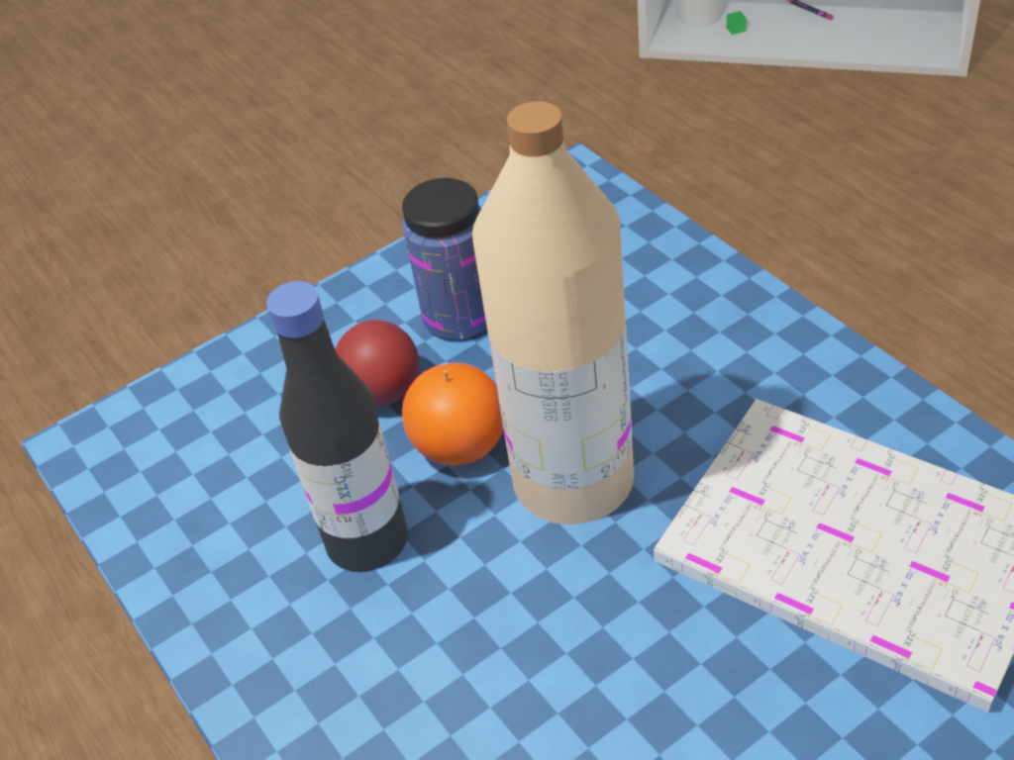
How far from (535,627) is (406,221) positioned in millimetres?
324

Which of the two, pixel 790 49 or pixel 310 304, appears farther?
pixel 790 49

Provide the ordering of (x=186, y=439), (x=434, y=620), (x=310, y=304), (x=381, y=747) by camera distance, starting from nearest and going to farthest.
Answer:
(x=310, y=304) → (x=381, y=747) → (x=434, y=620) → (x=186, y=439)

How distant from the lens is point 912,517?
0.846m

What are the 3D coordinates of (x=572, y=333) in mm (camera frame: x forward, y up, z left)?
(756, 27, -39)

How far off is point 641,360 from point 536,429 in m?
0.196

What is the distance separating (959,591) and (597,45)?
1870 millimetres

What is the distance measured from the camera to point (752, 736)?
0.764 metres

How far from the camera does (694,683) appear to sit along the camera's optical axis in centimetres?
79.3

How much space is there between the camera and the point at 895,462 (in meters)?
0.879

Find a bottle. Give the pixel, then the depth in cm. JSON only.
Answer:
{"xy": [557, 325], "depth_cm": 74.9}

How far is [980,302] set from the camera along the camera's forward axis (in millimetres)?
1892

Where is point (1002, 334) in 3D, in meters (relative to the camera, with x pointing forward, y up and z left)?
(1.841, 0.066, -0.721)

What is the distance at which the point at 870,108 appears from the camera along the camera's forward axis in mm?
2254

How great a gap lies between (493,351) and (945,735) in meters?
0.357

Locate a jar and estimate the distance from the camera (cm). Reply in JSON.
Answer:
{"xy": [445, 256], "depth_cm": 96.0}

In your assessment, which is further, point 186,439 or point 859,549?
point 186,439

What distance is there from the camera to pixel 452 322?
1.009 metres

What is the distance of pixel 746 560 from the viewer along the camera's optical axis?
836mm
